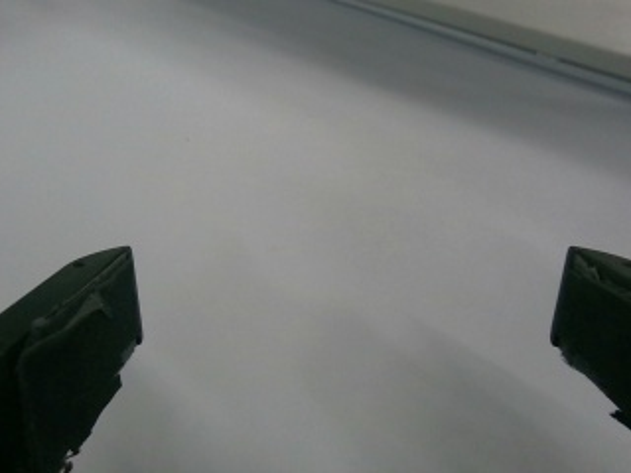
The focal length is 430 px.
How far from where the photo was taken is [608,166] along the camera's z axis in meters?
0.161

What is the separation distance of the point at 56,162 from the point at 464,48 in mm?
204

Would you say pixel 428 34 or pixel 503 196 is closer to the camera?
pixel 503 196

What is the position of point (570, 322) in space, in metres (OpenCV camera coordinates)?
(0.051, 0.017, 0.086)

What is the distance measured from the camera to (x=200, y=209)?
0.577ft

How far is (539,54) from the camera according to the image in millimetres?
186

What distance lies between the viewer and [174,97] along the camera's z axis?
217 millimetres

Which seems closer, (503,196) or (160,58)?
(503,196)

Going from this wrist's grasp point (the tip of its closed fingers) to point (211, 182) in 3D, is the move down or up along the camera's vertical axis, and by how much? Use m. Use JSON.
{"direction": "up", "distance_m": 0.030}

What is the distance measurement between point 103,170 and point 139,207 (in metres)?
0.033

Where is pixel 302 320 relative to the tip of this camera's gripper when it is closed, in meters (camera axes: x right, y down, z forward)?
(-0.011, 0.022, 0.032)

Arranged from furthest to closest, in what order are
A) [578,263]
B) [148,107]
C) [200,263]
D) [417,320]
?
[148,107], [200,263], [417,320], [578,263]

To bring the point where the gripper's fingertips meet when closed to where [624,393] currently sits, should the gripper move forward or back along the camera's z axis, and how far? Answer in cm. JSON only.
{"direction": "back", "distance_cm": 3.7}

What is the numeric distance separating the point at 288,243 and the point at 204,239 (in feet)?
0.112

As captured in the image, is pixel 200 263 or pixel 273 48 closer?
pixel 200 263

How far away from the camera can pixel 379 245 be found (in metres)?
0.156

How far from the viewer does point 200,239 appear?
168 mm

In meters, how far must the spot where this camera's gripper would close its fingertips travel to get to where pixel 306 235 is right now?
0.052

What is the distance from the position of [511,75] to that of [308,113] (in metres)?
0.093

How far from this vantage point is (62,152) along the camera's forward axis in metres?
0.205

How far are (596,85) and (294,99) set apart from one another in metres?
0.130

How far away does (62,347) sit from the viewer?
0.063 metres

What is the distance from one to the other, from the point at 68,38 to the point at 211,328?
0.742ft

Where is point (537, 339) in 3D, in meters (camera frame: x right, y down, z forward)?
(0.068, 0.032, 0.132)

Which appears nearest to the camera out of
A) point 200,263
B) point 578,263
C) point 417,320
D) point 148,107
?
point 578,263

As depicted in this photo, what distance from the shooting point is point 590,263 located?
0.082 metres

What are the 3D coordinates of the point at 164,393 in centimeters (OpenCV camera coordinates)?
(-4.9, 5.1, 13.8)
